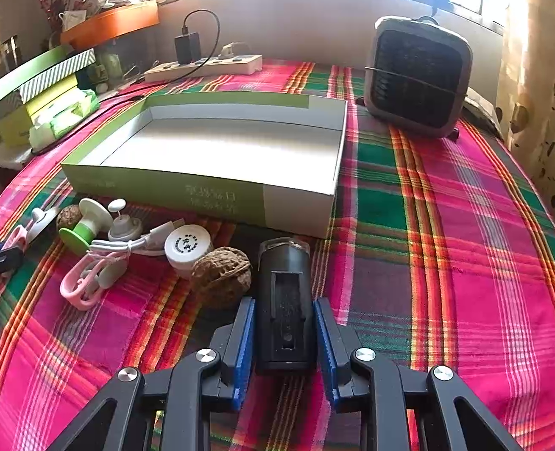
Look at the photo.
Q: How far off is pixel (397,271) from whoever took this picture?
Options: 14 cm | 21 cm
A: 14 cm
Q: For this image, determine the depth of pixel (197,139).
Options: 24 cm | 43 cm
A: 24 cm
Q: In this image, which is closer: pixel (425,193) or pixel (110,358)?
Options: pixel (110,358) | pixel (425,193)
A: pixel (110,358)
